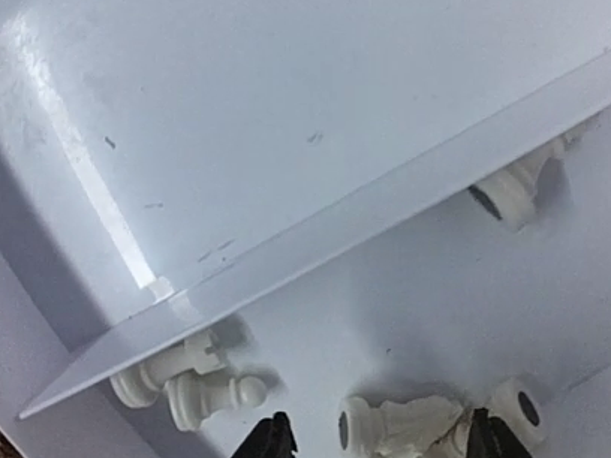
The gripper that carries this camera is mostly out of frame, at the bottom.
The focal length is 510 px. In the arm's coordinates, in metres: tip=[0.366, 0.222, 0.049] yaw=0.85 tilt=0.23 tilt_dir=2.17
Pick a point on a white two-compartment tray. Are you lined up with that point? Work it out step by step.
White two-compartment tray: at (223, 57)
Spot straight below the gripper: (373, 361)
Error right in the image ≈ -0.032 m
Error up in the image ≈ 0.074 m
Image right, in the arm's axes = (cos(yaw), sin(yaw)) = (cos(0.85), sin(0.85)) = (0.660, 0.751)
Image up, in the arm's axes = (-sin(yaw), cos(yaw)) = (-0.751, 0.660)
Move = error right * image right + error up * image up = -0.032 * (0.660, 0.751) + 0.074 * (-0.751, 0.660) = (-0.077, 0.025) m
Target = tip + move = (0.366, 0.222) + (-0.077, 0.025) = (0.289, 0.247) m
Length of the move = sqrt((-0.077)^2 + 0.025^2) = 0.081 m
Lined up (within 0.02 m)? 0.081 >= 0.02, so no
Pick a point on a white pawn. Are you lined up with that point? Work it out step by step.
White pawn: at (198, 397)
Spot straight below the gripper: (373, 361)
Error right in the image ≈ -0.045 m
Error up in the image ≈ -0.008 m
Image right, in the arm's axes = (cos(yaw), sin(yaw)) = (cos(0.85), sin(0.85)) = (0.660, 0.751)
Image up, in the arm's axes = (-sin(yaw), cos(yaw)) = (-0.751, 0.660)
Move = error right * image right + error up * image up = -0.045 * (0.660, 0.751) + (-0.008) * (-0.751, 0.660) = (-0.024, -0.039) m
Target = tip + move = (0.366, 0.222) + (-0.024, -0.039) = (0.342, 0.183) m
Length of the move = sqrt((-0.024)^2 + (-0.039)^2) = 0.046 m
Lined up (within 0.02 m)? 0.046 >= 0.02, so no
